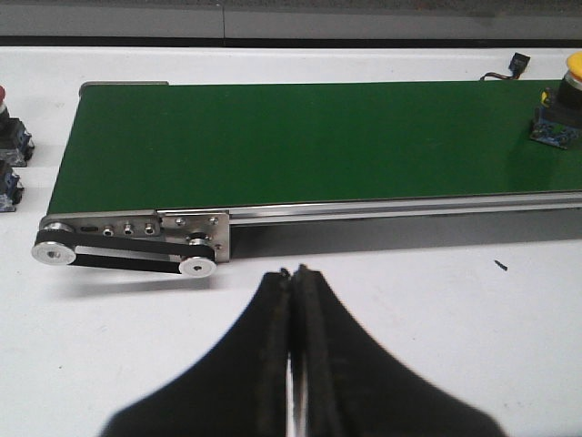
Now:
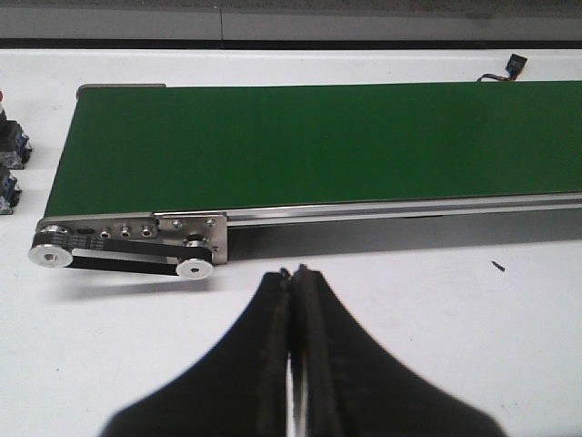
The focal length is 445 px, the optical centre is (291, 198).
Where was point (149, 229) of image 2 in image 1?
[152, 227]
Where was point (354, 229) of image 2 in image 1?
[356, 228]
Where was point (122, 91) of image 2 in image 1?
[124, 89]
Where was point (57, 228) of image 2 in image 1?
[60, 225]
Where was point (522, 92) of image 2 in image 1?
[523, 91]
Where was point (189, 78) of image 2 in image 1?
[191, 76]
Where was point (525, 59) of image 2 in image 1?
[528, 58]
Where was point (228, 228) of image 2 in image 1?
[231, 226]
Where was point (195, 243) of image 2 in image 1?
[197, 241]
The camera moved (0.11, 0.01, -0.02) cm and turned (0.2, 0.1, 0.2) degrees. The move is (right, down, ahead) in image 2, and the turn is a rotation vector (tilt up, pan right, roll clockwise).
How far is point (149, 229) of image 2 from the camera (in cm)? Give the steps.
In image 1: (152, 227)
Lens distortion: small
With the camera's turn undone = (152, 227) rotated by (-0.2, -0.1, -0.2) degrees = (151, 229)
Disparity in x = 151 - 149 = 2 px, too small to triangulate
Depth: about 32.9 cm
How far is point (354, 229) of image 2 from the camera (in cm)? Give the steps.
In image 1: (356, 228)
Lens distortion: small
With the camera's turn undone = (356, 228) rotated by (-0.2, -0.1, -0.2) degrees = (355, 229)
Disparity in x = 355 - 354 = 1 px, too small to triangulate
Depth: about 41.9 cm
